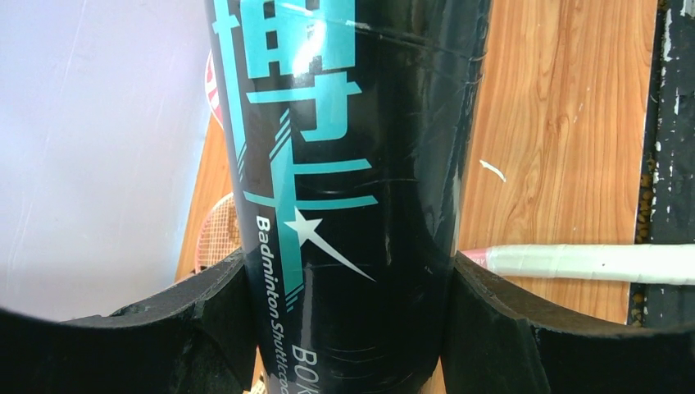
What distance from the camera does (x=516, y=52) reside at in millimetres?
340

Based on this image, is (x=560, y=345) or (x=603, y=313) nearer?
(x=560, y=345)

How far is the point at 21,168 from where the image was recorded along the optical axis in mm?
535

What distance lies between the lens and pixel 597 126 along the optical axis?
285 millimetres

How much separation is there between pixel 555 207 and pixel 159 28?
2.394ft

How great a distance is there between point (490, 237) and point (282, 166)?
28.8cm

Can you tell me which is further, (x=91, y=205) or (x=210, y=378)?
(x=91, y=205)

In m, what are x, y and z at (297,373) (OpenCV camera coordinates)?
(-0.016, 0.047, 0.097)

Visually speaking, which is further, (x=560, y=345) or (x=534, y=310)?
(x=534, y=310)

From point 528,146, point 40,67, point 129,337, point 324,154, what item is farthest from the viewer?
point 40,67

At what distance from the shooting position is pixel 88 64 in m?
0.587

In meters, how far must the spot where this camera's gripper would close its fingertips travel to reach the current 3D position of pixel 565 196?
0.227

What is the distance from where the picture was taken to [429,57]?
6.9 centimetres

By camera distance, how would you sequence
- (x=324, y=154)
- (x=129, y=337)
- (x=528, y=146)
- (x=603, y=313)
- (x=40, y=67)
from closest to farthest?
(x=129, y=337) → (x=324, y=154) → (x=603, y=313) → (x=528, y=146) → (x=40, y=67)

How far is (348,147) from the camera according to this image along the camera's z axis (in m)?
0.072

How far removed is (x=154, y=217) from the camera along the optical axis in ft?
2.226

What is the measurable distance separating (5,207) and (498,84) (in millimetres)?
698

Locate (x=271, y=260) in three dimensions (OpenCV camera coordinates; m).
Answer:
(-0.020, 0.015, 0.087)

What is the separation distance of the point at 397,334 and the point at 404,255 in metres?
0.023

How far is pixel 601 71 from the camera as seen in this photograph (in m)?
0.290

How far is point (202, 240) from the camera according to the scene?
607 millimetres

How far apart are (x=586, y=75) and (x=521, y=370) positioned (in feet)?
1.039

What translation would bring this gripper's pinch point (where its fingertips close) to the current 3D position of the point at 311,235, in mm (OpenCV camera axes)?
(-8, -10, -70)

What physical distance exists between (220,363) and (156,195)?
69.2 cm

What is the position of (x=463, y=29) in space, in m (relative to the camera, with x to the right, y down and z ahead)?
(0.022, -0.034, 0.070)

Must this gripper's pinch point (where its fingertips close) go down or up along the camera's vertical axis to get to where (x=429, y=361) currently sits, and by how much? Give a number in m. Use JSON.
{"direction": "down", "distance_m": 0.029}

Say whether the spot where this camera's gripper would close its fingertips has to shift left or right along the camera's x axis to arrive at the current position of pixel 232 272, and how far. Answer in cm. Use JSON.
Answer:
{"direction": "left", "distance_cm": 3.3}
